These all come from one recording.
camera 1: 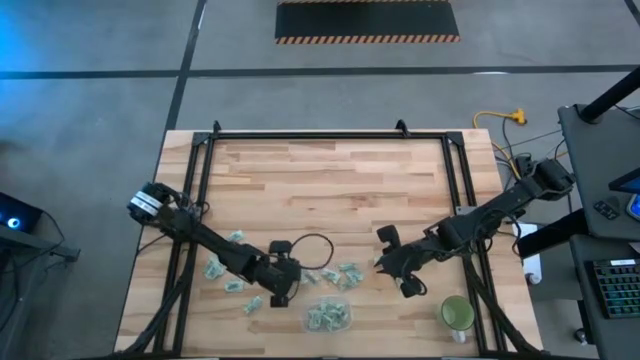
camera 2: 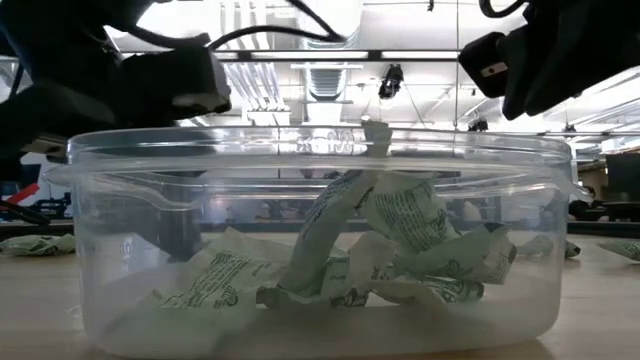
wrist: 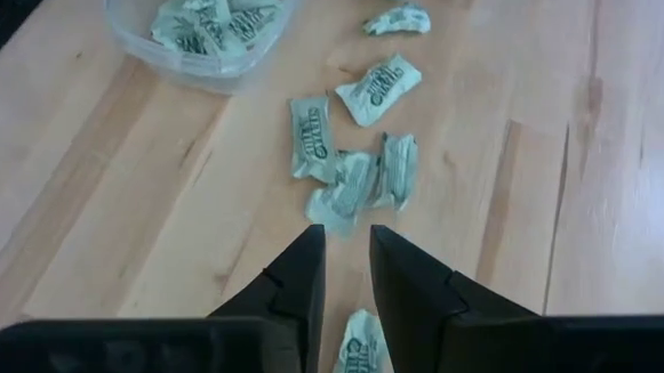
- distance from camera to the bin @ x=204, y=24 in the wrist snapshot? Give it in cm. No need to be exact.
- Around 21 centimetres.
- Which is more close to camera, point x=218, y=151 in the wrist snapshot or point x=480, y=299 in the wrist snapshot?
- Point x=480, y=299 in the wrist snapshot.
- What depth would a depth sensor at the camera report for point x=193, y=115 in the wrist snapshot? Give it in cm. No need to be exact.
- Around 22 centimetres.
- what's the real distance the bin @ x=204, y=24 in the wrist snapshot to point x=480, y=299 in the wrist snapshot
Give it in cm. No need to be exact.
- Around 21 centimetres.
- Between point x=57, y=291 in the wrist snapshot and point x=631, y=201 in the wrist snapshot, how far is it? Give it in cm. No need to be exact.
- Around 35 centimetres.
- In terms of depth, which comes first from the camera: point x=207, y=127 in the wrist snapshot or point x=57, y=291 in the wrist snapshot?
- Point x=57, y=291 in the wrist snapshot.
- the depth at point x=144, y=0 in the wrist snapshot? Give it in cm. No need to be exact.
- Around 24 centimetres.
